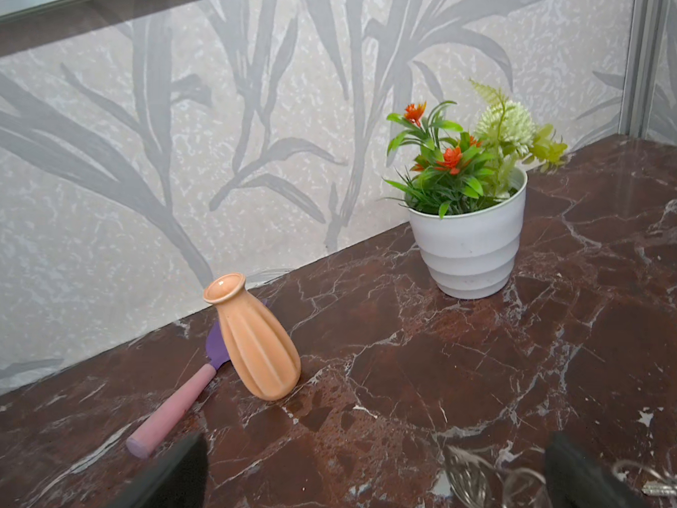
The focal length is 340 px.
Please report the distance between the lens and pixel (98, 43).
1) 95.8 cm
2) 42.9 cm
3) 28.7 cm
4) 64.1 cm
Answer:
2
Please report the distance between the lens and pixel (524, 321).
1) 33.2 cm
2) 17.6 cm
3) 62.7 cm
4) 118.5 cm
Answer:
1
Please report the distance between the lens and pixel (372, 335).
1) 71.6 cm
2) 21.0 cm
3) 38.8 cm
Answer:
3
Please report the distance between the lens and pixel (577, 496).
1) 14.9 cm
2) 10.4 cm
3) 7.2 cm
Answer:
3
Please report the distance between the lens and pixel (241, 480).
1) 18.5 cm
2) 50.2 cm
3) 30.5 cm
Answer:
3
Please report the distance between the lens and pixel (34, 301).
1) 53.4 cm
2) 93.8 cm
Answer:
1
